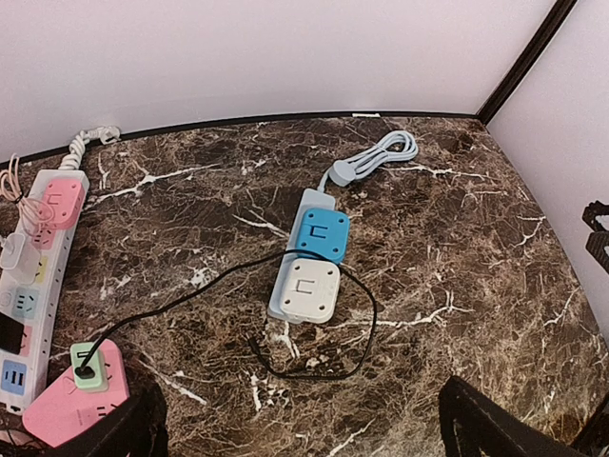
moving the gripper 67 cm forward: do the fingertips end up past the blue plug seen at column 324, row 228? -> Yes
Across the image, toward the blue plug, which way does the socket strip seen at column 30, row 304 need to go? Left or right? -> Right
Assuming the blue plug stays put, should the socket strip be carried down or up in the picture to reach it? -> Up
